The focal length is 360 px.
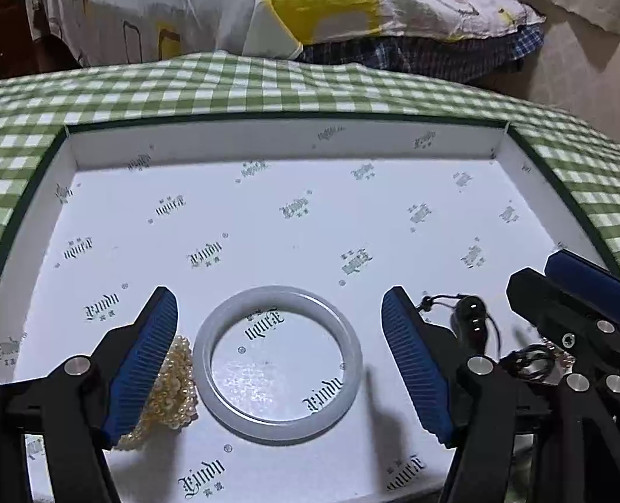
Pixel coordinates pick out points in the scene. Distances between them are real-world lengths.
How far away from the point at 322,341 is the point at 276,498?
7.2 cm

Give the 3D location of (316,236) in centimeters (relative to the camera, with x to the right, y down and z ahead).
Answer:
(0.4, -0.8, 19.7)

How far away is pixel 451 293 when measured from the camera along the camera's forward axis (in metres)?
0.18

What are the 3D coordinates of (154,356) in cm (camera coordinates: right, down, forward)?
(-4.4, 3.1, 9.5)

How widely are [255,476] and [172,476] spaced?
31mm

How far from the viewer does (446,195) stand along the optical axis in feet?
0.76

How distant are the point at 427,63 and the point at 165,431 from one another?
78.8 cm

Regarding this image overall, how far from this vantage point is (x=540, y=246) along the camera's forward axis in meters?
0.21

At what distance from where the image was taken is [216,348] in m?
0.15

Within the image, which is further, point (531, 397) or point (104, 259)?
point (104, 259)

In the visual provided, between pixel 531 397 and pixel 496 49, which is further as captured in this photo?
pixel 496 49

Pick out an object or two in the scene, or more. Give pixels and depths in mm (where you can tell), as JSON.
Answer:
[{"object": "shallow white box", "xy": [281, 135], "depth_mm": 224}, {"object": "dark cord", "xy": [472, 323]}, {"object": "pale jade bangle", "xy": [281, 364]}, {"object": "pearl bracelet", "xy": [172, 387]}]

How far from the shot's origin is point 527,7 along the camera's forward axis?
1015 millimetres

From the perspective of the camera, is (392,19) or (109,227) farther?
(392,19)

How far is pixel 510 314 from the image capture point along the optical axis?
177mm

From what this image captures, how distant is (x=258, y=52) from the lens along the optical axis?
1.274ft

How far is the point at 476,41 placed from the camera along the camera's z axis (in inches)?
30.04

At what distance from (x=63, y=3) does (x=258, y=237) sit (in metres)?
1.49
